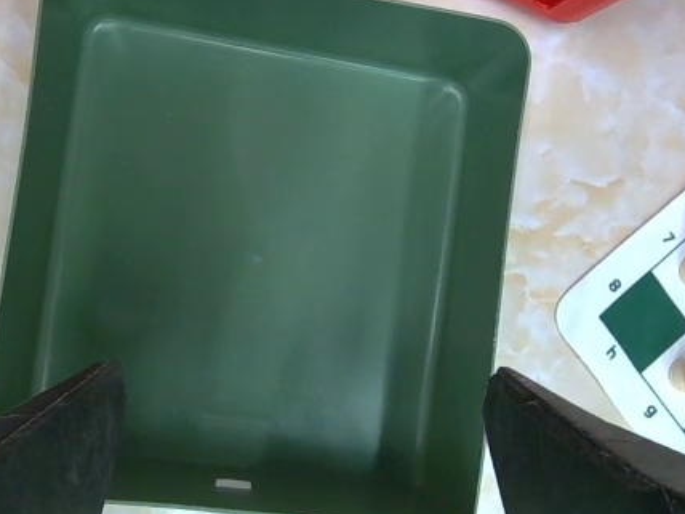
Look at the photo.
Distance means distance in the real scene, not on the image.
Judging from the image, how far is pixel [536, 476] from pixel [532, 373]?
My estimate is 200mm.
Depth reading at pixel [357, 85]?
Maybe 299mm.
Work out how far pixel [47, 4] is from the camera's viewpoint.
It's roughly 221mm from the lens.
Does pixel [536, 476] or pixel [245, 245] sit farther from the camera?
Pixel [245, 245], I'd say.
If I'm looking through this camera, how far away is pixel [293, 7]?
Roughly 255mm from the viewpoint.
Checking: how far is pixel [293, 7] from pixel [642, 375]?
Estimated: 239mm.
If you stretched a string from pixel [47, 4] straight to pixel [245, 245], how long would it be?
I'd say 122mm.
